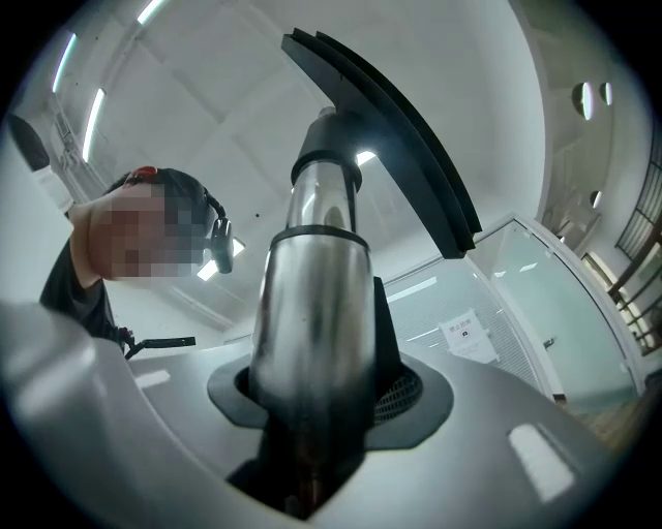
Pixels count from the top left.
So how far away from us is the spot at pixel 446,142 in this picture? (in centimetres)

Close to 148.4 centimetres.

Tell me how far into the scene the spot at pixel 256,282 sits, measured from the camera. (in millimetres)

Approximately 3114 millimetres.

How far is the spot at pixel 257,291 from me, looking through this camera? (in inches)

Looks like 128.3 inches.

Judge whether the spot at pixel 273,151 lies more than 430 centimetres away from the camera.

no

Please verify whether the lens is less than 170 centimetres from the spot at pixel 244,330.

no

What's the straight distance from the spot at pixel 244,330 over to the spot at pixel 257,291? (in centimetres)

92.0 centimetres

